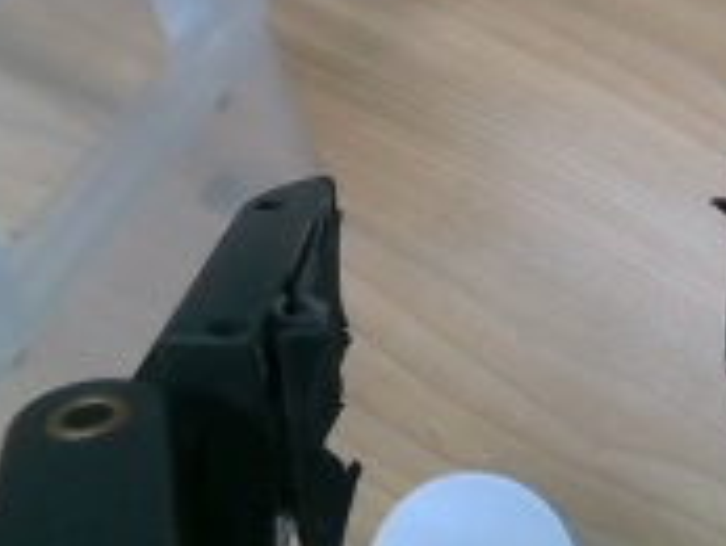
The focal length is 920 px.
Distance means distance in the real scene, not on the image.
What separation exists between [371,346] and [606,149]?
0.087 metres

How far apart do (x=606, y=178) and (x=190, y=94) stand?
132mm

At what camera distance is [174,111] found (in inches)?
6.43

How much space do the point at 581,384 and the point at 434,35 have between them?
115 millimetres

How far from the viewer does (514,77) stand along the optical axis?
0.875 ft

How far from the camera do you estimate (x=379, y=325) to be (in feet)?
0.808

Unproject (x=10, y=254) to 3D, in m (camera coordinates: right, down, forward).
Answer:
(-0.055, -0.003, 0.150)

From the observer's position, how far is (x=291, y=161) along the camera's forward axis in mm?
264

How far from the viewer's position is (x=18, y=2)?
29.8 cm

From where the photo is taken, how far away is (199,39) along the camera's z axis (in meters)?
0.161

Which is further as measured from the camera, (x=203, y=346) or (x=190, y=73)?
(x=190, y=73)

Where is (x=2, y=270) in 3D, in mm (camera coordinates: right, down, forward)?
(-56, -1, 150)

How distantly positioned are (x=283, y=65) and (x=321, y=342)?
0.212 meters

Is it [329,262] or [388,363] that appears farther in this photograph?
[388,363]

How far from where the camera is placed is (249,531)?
0.078 metres

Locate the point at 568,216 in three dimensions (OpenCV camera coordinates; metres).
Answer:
(0.057, -0.016, 0.250)

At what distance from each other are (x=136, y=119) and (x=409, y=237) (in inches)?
4.34

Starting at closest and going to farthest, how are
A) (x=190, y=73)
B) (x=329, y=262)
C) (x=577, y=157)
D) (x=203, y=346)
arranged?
(x=203, y=346)
(x=329, y=262)
(x=190, y=73)
(x=577, y=157)

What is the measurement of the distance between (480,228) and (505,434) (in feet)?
0.185

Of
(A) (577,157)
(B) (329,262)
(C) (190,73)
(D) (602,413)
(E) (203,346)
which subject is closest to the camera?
(E) (203,346)

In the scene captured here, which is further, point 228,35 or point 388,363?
point 388,363

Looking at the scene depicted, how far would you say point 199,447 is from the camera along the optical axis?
7.6cm

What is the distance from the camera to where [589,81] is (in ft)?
0.862
